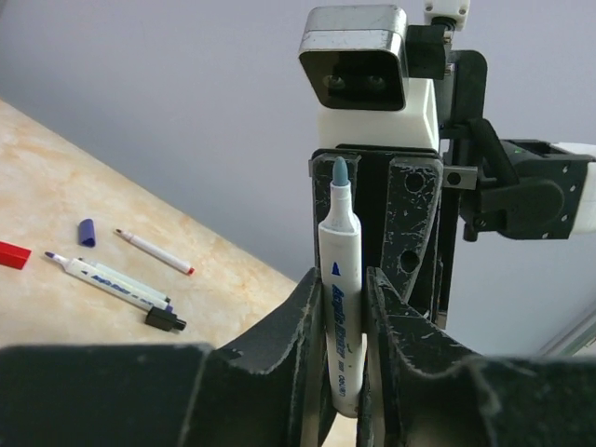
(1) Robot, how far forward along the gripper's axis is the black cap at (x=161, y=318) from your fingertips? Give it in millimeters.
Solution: about 82mm
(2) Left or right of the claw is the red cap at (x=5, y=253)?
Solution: left
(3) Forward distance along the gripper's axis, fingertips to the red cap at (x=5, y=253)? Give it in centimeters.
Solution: about 9.5cm
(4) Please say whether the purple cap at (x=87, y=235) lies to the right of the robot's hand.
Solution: no
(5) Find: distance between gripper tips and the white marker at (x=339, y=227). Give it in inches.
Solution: about 1.7in
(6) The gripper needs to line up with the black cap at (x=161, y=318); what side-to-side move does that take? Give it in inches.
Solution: left: 6.4in
